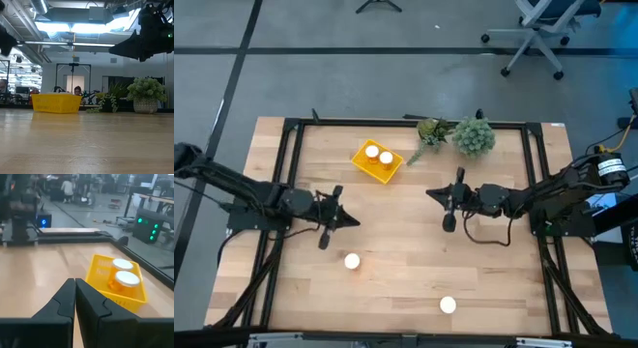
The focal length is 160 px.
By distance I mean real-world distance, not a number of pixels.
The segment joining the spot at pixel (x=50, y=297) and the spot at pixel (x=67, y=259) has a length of 188 millimeters.
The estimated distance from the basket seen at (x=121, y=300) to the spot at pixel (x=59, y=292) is 229 millimeters.
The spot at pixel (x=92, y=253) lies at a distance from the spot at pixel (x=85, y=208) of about 4695 millimeters.
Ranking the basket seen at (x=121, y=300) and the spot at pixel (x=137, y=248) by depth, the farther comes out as the spot at pixel (x=137, y=248).
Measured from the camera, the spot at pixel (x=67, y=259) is 493 millimeters away.
